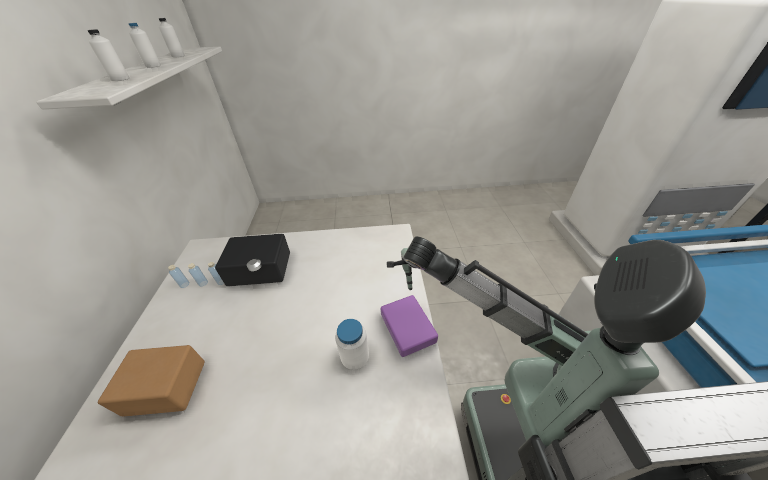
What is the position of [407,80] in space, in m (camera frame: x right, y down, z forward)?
(0.214, -1.454, 2.640)

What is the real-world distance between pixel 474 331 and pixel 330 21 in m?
2.635

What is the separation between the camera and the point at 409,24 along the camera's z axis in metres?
2.368

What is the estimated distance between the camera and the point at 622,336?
45.9 cm

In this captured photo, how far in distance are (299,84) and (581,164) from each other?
10.439ft

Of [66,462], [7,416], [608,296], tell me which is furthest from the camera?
[7,416]

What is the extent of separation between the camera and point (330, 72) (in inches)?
100.46

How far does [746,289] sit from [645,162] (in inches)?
40.18

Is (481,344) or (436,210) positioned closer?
(481,344)

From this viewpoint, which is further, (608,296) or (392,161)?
(392,161)

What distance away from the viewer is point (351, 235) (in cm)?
166.8

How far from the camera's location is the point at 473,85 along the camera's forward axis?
8.890ft

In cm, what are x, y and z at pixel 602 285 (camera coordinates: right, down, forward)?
(39.8, 8.3, 52.7)

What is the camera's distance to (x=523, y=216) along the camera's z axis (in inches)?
118.54

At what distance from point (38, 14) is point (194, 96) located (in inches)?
42.00

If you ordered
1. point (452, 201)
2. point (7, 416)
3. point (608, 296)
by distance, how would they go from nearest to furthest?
1. point (608, 296)
2. point (7, 416)
3. point (452, 201)

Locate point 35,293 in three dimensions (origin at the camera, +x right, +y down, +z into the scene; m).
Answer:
(-1.323, 0.203, 1.100)

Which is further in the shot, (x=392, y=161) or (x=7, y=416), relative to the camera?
(x=392, y=161)

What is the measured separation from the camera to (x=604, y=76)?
9.003 feet

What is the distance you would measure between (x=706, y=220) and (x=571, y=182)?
1.438 m

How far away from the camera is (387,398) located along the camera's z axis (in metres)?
1.005

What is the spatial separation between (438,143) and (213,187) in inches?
85.64

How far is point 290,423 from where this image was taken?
37.68 inches
